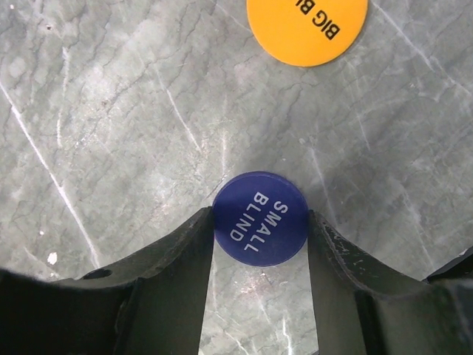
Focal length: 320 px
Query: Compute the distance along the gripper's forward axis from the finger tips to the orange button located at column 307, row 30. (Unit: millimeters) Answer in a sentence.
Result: Depth-wise, along the approach, the orange button located at column 307, row 30 lies in front of the fingers by 47 millimeters.
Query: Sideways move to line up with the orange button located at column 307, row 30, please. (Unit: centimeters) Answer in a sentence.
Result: The sideways correction needed to align the end effector with the orange button located at column 307, row 30 is 1.9 centimeters to the right.
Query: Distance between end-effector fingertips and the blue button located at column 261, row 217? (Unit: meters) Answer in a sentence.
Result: Measured at the fingertips, my distance to the blue button located at column 261, row 217 is 0.006 meters.
